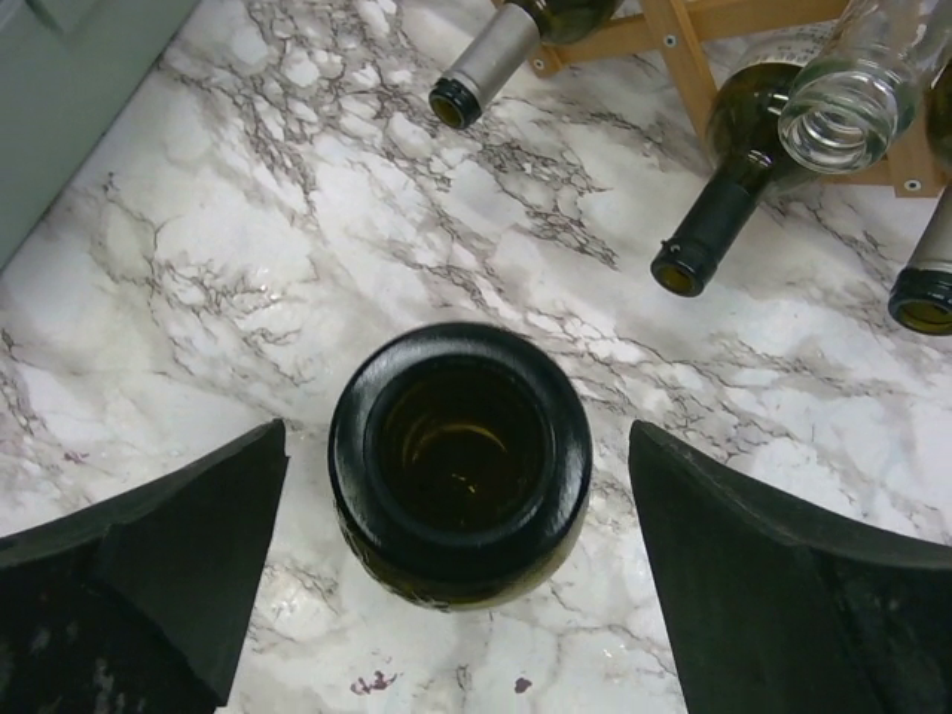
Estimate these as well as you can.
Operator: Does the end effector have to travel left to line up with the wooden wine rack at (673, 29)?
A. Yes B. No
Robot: B. No
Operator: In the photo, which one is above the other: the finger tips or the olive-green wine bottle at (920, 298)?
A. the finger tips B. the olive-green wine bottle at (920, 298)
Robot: B. the olive-green wine bottle at (920, 298)
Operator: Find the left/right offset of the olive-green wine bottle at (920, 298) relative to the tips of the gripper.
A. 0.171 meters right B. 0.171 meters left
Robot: A. 0.171 meters right
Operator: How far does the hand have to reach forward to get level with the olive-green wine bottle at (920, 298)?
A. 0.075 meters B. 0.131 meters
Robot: A. 0.075 meters
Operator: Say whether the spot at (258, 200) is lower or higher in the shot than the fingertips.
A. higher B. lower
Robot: A. higher
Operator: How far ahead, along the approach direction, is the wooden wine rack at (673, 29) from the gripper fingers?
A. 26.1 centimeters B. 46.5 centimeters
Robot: A. 26.1 centimeters
